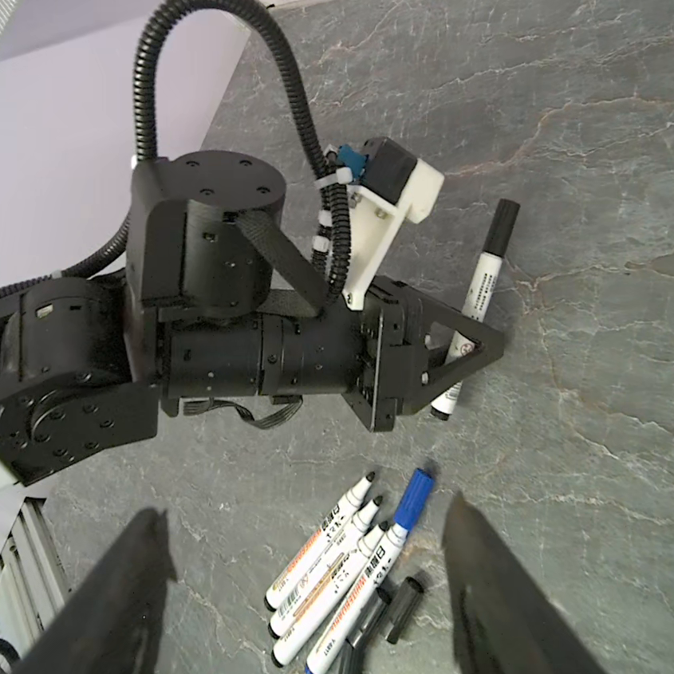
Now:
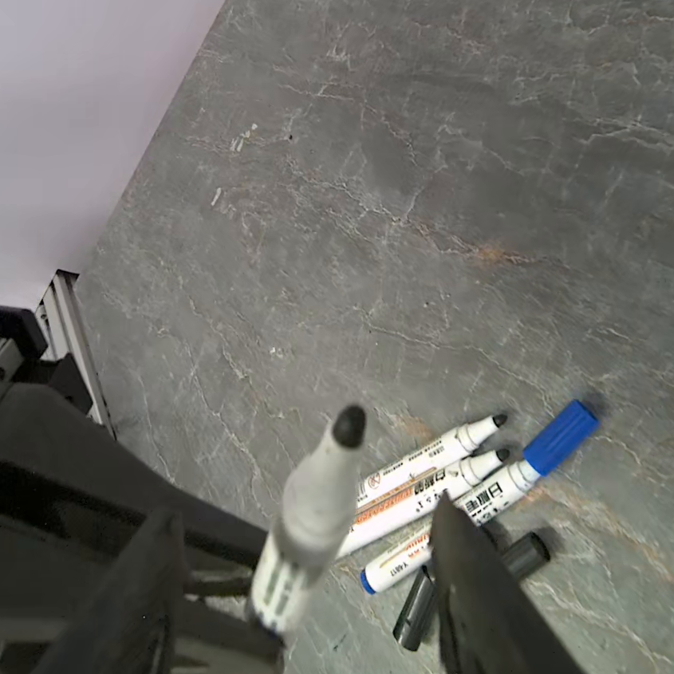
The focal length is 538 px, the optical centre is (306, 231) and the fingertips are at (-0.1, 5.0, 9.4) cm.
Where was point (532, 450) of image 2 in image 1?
[398, 513]
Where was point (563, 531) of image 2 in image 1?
[429, 569]
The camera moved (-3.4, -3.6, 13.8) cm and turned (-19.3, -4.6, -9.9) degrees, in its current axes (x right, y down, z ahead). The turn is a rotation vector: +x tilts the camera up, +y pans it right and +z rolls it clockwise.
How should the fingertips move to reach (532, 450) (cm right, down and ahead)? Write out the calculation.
Match in image 1: (398, 513)
Lens distortion: small
With the camera's turn undone = (398, 513) rotated by (19.3, 4.6, 9.9) degrees = (400, 326)
Shift in x = 400 - 532 = -132 px
Pixels from centre = 400 - 306 = 94 px
Depth = (focal length × move right - pixels from centre × move ahead) / shift = (538 × (-3.4) - 94 × 13.8) / (-132) = (-1829.2 - 1297.2) / (-132) = -3126.4 / (-132) = 23.7 cm
Right of the camera ≈ 9.9 cm
Down from the camera ≈ 9.1 cm
Offset = (right, down, depth) - fingertips = (9.9, 9.1, 23.7) - (-0.1, 5.0, 9.4) = (10.0, 4.1, 14.3) cm
Between the fingers? no
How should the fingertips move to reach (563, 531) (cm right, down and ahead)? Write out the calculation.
Match in image 1: (429, 569)
Lens distortion: small
With the camera's turn undone = (429, 569) rotated by (19.3, 4.6, 9.9) degrees = (416, 374)
Shift in y = 374 - 531 = -157 px
Pixels from centre = 374 - 231 = 143 px
Depth = (focal length × move down - pixels from centre × move ahead) / shift = (538 × (-3.6) - 143 × 13.8) / (-157) = (-1936.8 - 1973.4) / (-157) = -3910.2 / (-157) = 24.9 cm
Right of the camera ≈ 11.9 cm
Down from the camera ≈ 13.1 cm
Offset = (right, down, depth) - fingertips = (11.9, 13.1, 24.9) - (-0.1, 5.0, 9.4) = (12.0, 8.1, 15.5) cm
Between the fingers? no
